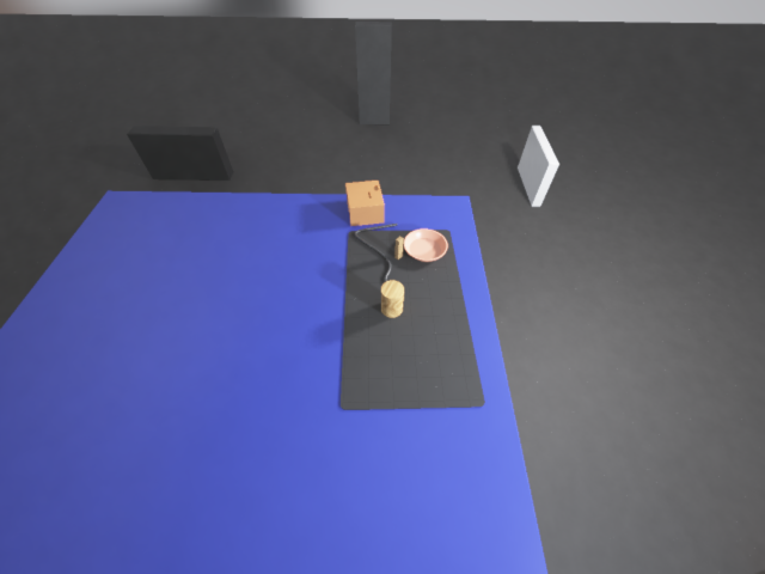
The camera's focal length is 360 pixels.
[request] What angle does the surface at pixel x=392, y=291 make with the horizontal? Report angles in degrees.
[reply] Approximately 1 deg.
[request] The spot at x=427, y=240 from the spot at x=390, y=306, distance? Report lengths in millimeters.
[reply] Approximately 233 millimeters.
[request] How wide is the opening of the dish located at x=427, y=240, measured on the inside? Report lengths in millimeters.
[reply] Approximately 94 millimeters.
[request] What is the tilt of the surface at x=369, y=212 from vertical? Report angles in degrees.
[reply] Approximately 2 deg.
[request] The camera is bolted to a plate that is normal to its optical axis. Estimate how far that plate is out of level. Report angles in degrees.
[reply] Approximately 38 deg.
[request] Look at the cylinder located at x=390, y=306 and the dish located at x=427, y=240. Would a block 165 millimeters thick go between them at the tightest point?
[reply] No.
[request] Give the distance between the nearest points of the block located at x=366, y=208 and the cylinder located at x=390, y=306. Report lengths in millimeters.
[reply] Approximately 238 millimeters.
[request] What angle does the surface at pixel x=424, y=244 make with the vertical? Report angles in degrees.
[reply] Approximately 89 deg.
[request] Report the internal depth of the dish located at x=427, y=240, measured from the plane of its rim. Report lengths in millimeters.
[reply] Approximately 16 millimeters.
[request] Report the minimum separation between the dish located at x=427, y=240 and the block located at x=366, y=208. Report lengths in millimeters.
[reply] Approximately 86 millimeters.
